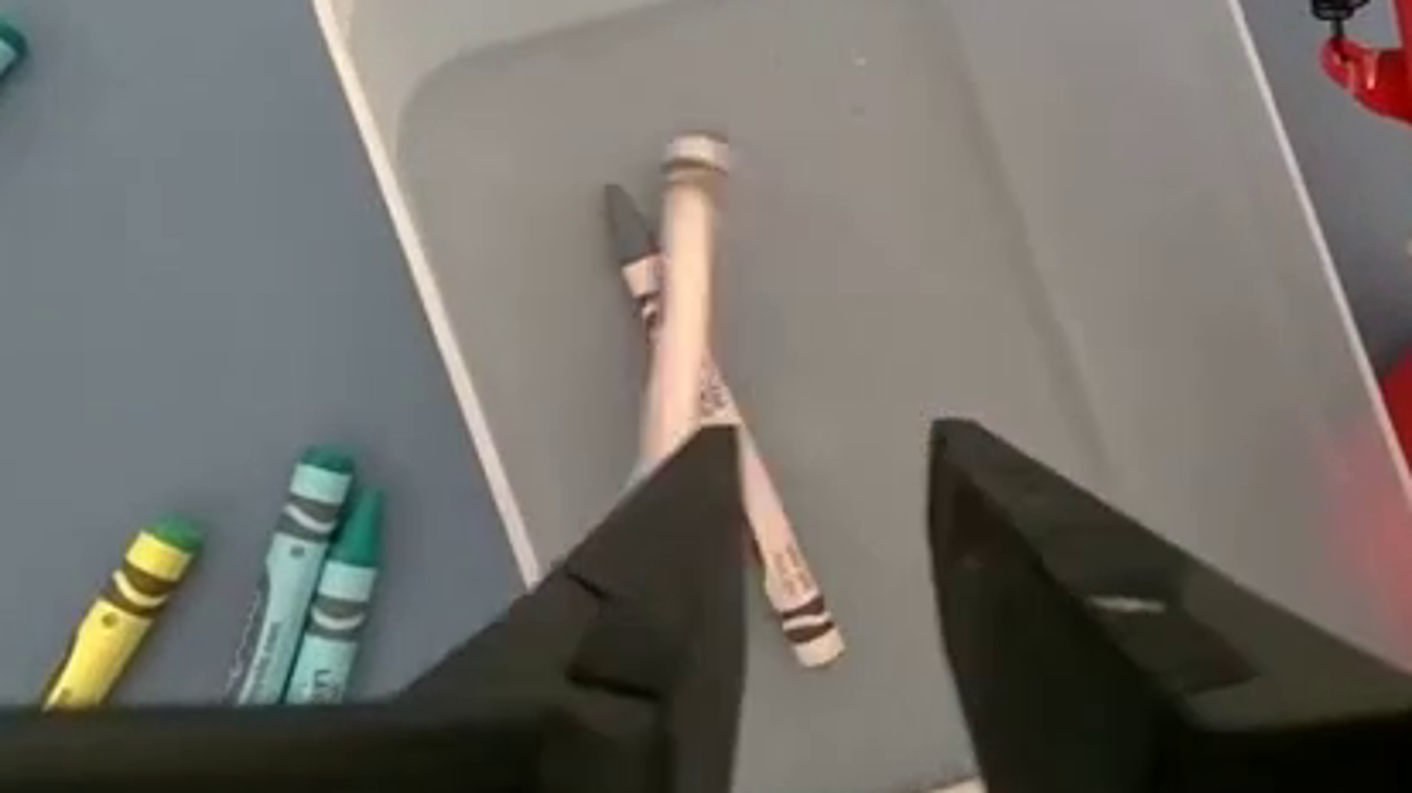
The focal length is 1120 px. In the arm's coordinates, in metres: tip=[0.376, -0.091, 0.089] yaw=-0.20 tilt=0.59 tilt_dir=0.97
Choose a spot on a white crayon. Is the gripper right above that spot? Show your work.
White crayon: at (688, 326)
Where the gripper would land: (656, 493)
Gap right in the picture ≈ 0.003 m
Gap up in the picture ≈ 0.028 m
Picture right, in the arm's axes = (cos(yaw), sin(yaw)) = (cos(-0.20), sin(-0.20)) = (0.980, -0.199)
Picture up, in the arm's axes = (-sin(yaw), cos(yaw)) = (0.199, 0.980)
Move = gap right × picture right + gap up × picture up = 0.003 × (0.980, -0.199) + 0.028 × (0.199, 0.980) = (0.009, 0.027) m
New position = tip + move = (0.376, -0.091) + (0.009, 0.027) = (0.385, -0.064) m
Length of the move = √(0.009² + 0.027²) = 0.028 m
Lined up (within 0.02 m)? 0.028 ≥ 0.02, so no
